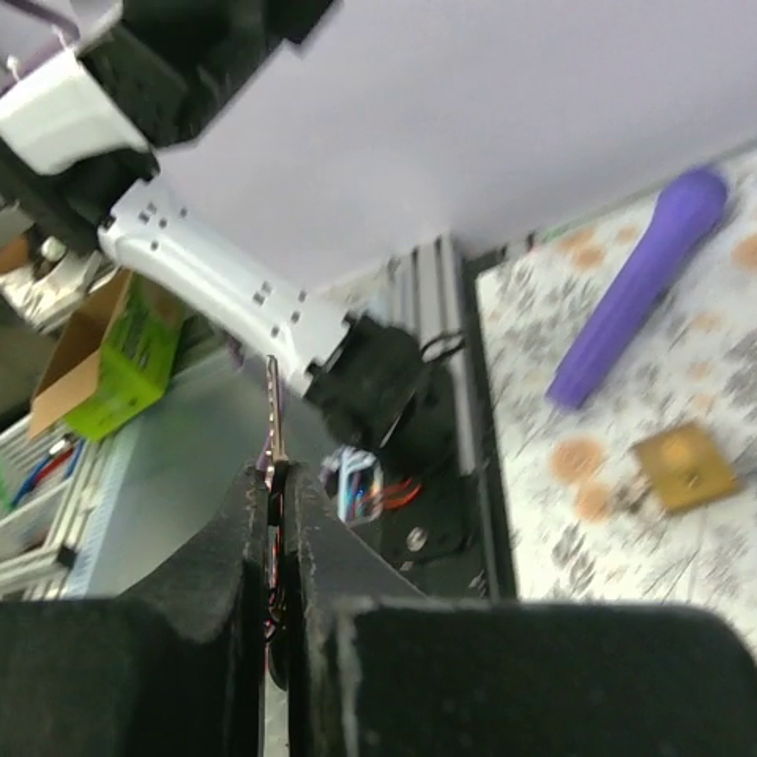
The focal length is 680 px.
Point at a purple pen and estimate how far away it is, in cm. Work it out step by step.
Position in the image: (691, 201)
Edge pixels: (549, 399), (716, 172)
Apparent size = √((716 - 549)² + (399 - 172)²) = 282 px
Actual size ≈ 23.0 cm
Distance = focal length × actual size / apparent size = 680 × 23.0 / 282 = 55.5 cm
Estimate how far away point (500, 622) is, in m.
0.033
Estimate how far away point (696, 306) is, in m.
0.519
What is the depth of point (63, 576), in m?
0.809
